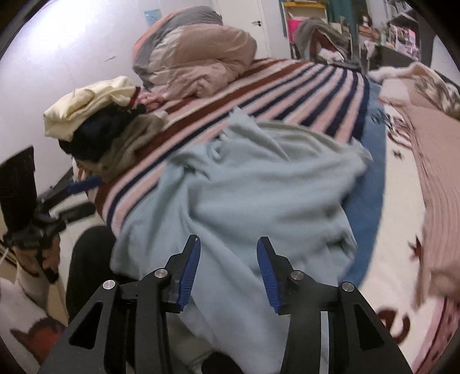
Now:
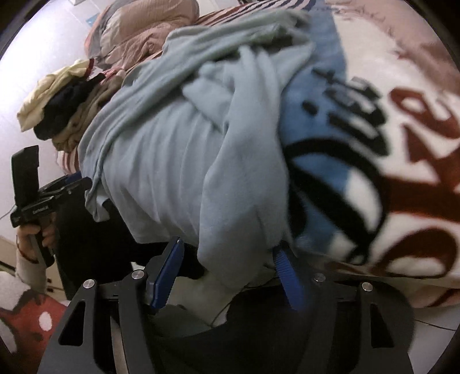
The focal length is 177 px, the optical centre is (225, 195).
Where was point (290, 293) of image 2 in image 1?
on the gripper
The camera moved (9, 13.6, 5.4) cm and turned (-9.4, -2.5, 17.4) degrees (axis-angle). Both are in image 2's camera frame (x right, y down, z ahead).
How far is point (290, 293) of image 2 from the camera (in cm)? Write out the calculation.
In image 1: it moves with the camera, so can't triangulate
Depth ≈ 6.8 cm
